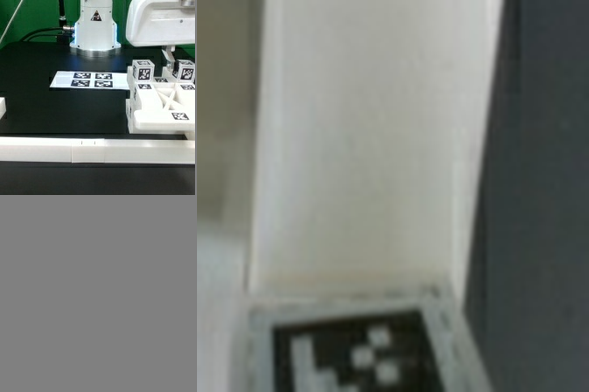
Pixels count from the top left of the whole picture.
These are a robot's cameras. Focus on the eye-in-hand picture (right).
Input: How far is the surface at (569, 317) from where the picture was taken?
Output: 217 mm
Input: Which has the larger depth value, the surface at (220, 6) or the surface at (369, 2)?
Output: the surface at (220, 6)
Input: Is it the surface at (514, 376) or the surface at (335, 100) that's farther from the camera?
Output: the surface at (514, 376)
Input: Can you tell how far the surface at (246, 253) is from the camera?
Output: 93 mm
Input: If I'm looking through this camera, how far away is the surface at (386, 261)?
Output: 94 mm
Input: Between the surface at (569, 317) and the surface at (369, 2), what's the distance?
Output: 146 mm
